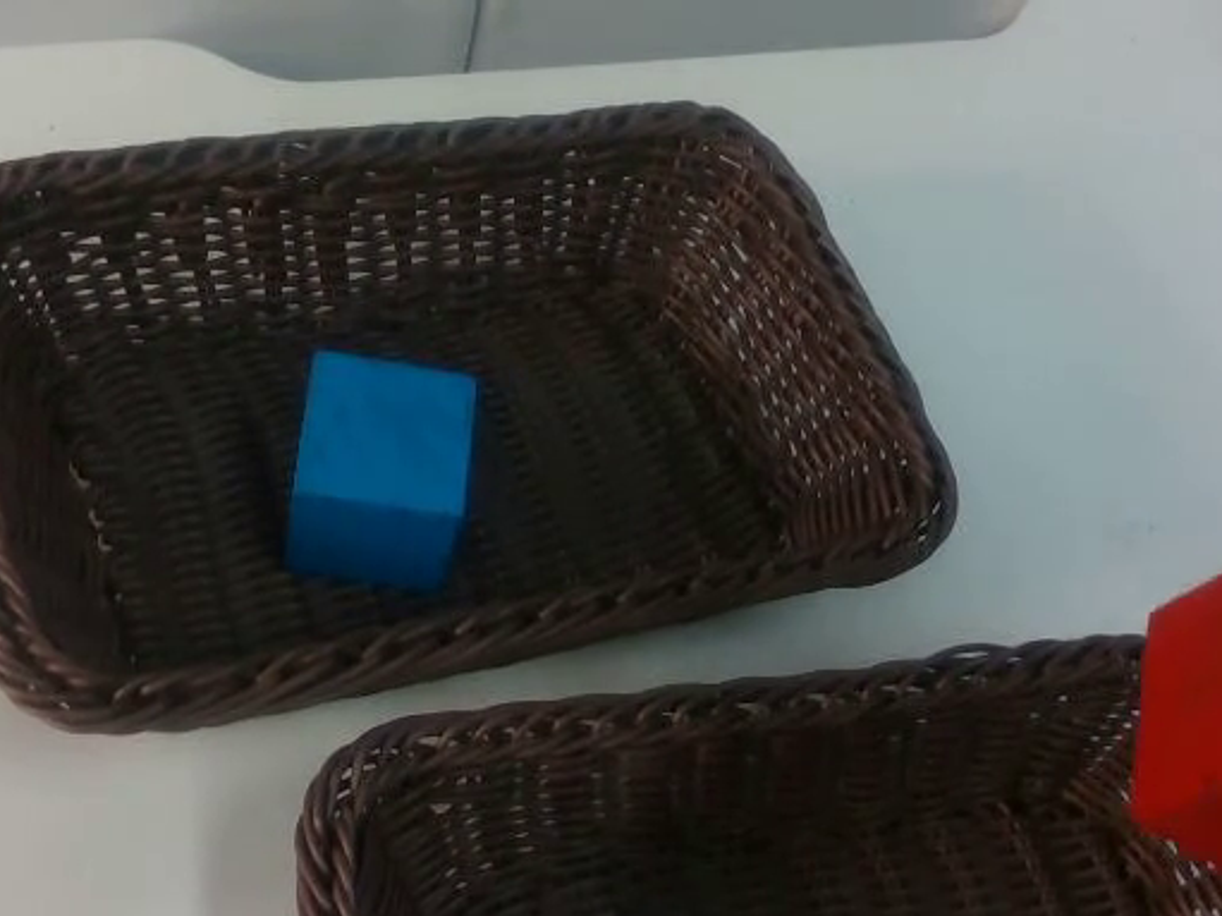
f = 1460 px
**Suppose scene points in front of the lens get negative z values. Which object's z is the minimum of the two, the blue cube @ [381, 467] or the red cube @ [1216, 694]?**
the blue cube

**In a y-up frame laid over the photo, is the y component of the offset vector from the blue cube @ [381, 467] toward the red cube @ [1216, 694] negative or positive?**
negative

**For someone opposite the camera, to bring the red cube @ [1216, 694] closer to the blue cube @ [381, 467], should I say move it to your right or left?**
right

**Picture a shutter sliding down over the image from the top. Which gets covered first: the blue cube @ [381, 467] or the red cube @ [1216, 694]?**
the blue cube

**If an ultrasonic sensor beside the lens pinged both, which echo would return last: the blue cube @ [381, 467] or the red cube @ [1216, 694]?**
the blue cube

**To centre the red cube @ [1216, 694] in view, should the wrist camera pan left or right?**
right

